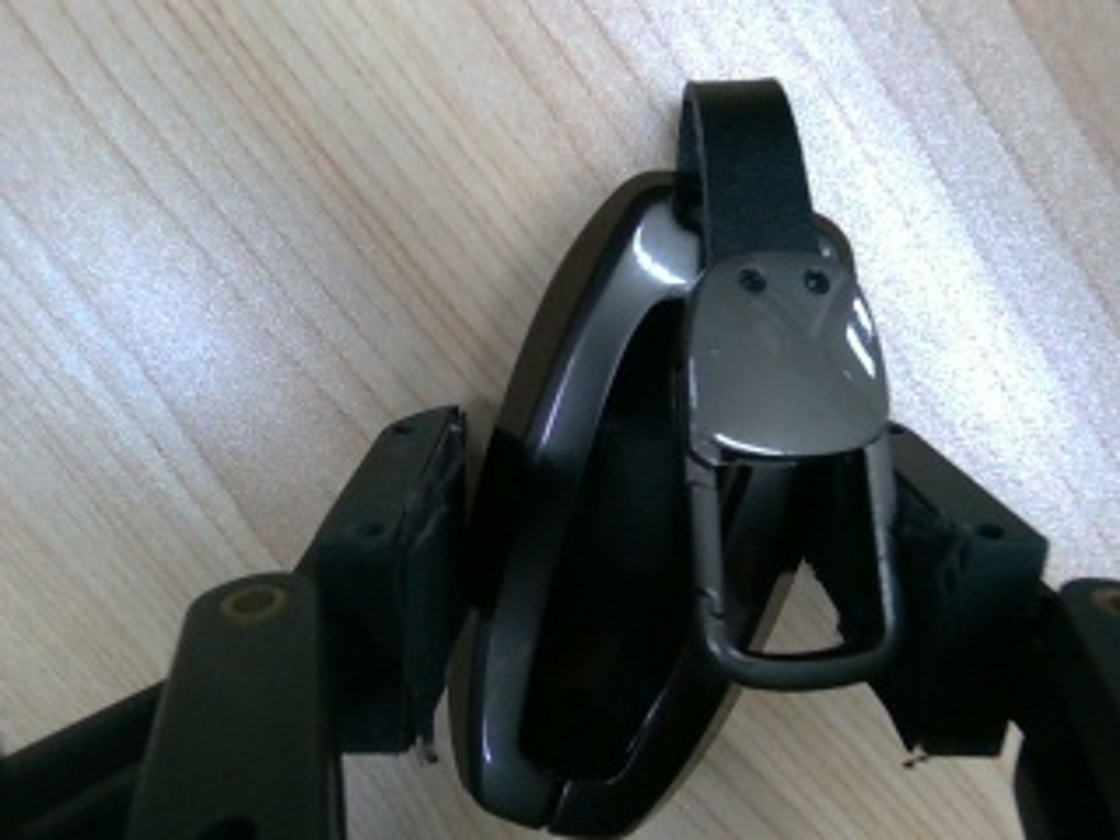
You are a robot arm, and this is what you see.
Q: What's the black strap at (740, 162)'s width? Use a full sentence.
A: The black strap at (740, 162) is roughly 1.2 cm across.
